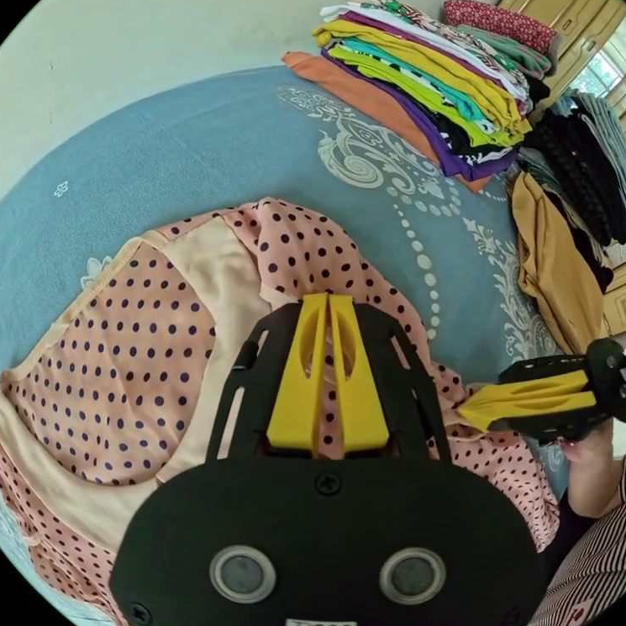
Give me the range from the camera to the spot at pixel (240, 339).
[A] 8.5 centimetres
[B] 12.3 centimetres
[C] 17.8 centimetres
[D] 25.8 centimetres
C
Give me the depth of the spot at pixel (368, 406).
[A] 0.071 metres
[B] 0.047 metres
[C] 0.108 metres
A
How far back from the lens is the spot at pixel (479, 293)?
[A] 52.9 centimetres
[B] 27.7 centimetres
B
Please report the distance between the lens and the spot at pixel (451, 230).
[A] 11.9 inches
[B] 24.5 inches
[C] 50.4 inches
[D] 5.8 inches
A
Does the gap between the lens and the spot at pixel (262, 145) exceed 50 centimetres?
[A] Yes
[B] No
B
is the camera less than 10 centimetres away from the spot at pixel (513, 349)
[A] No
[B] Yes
A
